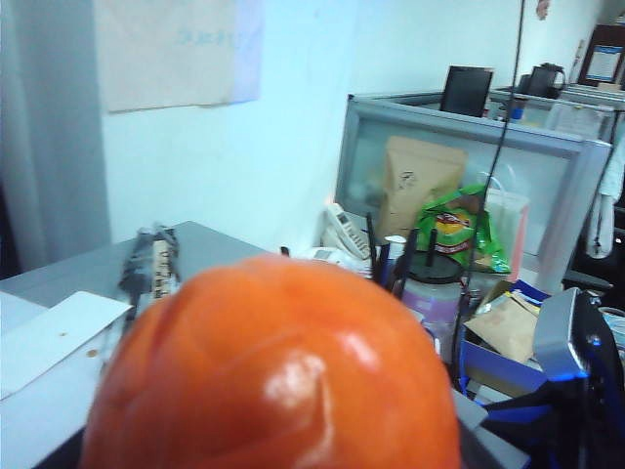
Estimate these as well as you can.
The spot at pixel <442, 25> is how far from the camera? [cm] Around 166.2 cm.
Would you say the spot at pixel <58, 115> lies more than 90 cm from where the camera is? no
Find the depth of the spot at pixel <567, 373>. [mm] Roughly 242 mm.
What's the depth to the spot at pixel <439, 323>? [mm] The depth is 832 mm.
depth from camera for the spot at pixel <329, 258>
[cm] Looks like 103.6 cm.
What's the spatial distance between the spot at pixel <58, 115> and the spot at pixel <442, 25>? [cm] Roughly 147.3 cm in a straight line.
